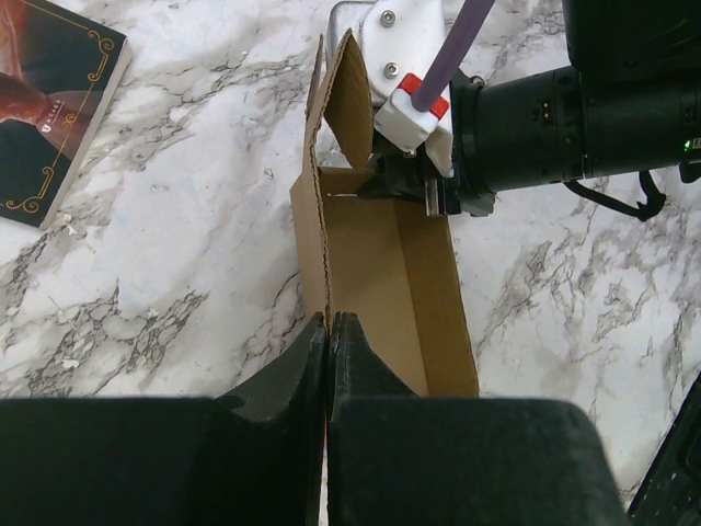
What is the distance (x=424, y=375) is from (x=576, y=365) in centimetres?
15.4

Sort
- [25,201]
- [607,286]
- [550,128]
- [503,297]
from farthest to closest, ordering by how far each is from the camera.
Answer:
1. [607,286]
2. [503,297]
3. [25,201]
4. [550,128]

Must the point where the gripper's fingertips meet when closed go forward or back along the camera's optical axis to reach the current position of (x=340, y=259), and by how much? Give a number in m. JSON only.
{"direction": "forward", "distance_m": 0.173}

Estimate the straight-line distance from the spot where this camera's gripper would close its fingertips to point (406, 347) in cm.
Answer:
19.1

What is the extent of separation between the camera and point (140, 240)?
292mm

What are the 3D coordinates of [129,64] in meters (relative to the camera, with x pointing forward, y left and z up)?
(0.314, 0.166, 0.151)

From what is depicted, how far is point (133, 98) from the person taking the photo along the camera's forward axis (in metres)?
0.31

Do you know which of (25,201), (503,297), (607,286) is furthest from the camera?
(607,286)

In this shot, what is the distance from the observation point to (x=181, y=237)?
30.1cm

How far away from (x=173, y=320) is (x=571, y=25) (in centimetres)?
27.3

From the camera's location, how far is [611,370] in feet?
1.29

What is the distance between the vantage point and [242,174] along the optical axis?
0.32 m

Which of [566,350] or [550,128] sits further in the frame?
[566,350]

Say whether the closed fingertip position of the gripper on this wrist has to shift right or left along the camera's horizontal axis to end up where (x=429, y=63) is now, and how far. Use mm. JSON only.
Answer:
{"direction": "right", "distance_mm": 35}

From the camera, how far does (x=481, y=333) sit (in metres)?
0.36

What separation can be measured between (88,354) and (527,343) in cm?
33.5

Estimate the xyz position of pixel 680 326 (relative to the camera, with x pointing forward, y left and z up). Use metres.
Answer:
(0.432, -0.332, -0.058)

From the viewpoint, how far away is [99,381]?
10.57 inches

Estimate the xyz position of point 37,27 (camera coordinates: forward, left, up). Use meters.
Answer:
(0.282, 0.210, 0.159)

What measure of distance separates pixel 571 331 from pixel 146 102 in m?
0.40

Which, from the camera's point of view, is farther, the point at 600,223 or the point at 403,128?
the point at 600,223

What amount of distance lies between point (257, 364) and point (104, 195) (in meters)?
0.16

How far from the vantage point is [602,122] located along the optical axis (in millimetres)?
190

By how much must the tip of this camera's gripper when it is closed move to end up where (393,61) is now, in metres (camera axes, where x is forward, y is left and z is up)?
(0.009, -0.022, 0.095)

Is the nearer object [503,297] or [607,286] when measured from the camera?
[503,297]

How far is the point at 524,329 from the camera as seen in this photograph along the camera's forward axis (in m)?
0.37

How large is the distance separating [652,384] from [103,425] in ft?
1.61
